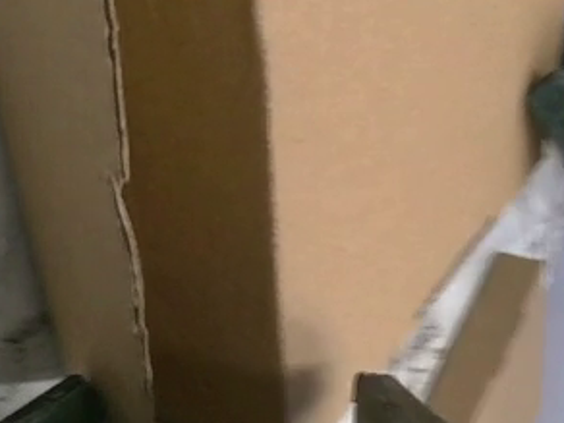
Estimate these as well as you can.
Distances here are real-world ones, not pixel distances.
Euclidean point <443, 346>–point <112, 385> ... 34.9 cm.
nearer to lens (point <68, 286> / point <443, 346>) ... Point <68, 286>.
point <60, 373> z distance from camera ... 17.5 cm.
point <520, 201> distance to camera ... 53.2 cm.
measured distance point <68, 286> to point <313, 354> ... 4.7 cm.
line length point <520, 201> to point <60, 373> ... 42.0 cm.
